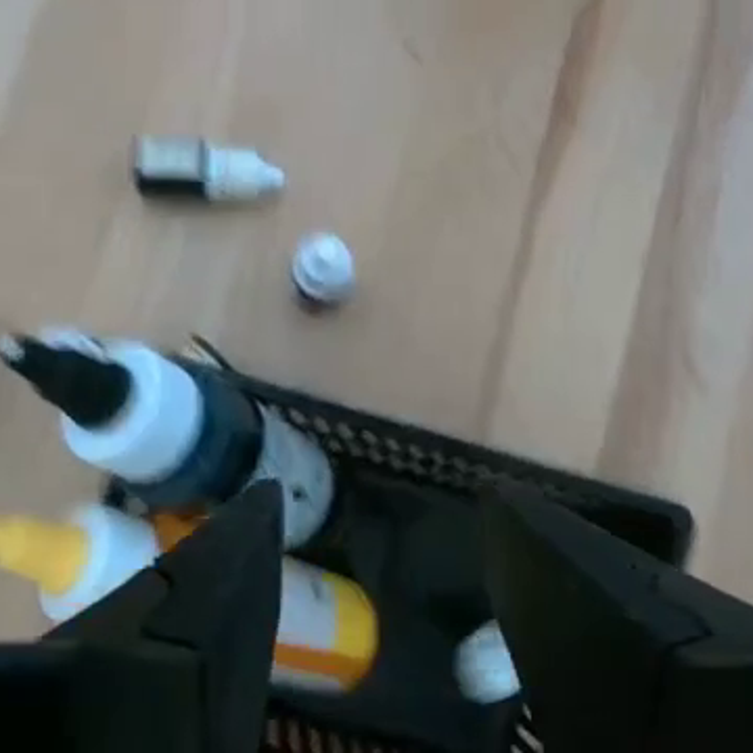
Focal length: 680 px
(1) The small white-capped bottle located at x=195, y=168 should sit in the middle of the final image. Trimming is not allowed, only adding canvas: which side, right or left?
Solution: left
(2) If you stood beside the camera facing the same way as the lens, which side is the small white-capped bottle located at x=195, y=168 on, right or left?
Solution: left
